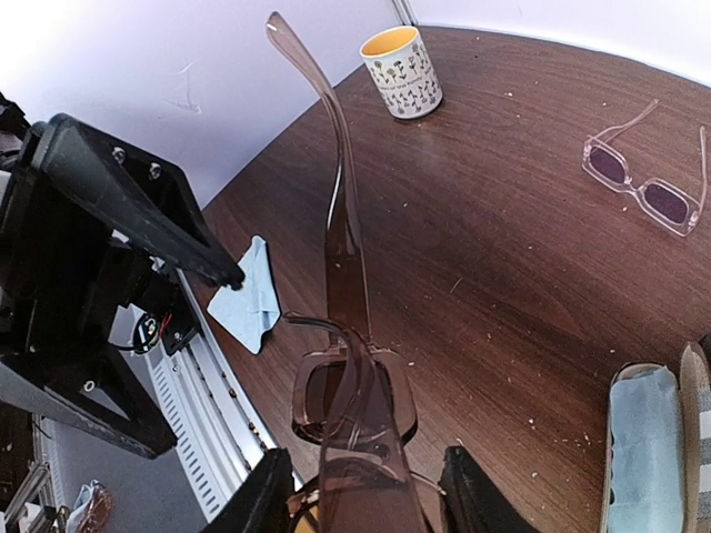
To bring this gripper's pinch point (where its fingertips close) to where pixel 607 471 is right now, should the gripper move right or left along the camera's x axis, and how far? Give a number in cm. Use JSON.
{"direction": "right", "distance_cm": 17.7}

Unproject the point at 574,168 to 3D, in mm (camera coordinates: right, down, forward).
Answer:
(241, -107, 368)

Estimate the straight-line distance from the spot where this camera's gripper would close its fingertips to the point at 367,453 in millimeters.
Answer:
3

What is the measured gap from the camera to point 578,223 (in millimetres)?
335

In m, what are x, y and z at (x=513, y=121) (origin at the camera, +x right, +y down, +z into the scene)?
(0.202, -0.187, 0.445)

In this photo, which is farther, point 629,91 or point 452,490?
point 629,91

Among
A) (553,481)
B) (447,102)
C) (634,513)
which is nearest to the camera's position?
(634,513)

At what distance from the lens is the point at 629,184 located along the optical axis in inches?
12.12

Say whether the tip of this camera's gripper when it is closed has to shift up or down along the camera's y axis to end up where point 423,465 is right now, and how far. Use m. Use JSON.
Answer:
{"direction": "down", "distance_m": 0.115}

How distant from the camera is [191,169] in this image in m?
0.670

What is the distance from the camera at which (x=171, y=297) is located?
1.743 feet

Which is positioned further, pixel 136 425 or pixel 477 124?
pixel 477 124

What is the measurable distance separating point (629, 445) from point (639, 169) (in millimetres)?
290

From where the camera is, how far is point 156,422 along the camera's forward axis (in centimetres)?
12.3

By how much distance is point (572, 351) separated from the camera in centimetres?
27.8

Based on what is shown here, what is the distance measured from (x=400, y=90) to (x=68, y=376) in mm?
499

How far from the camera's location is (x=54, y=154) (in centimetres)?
9.3

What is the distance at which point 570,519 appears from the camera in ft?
0.682

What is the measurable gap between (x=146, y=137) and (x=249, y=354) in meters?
0.455

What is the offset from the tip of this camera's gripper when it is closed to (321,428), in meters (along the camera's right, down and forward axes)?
(-0.014, -0.001, 0.023)

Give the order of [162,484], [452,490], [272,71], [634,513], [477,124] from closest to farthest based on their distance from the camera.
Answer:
[452,490]
[634,513]
[162,484]
[477,124]
[272,71]

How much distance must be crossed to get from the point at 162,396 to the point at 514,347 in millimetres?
447

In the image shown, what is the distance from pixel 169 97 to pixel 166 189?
58.1 cm

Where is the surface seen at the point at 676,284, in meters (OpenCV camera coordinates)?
(0.284, 0.019, 0.257)

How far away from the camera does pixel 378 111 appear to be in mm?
587

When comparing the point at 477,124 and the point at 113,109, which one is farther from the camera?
the point at 113,109

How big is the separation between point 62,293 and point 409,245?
13.39 inches
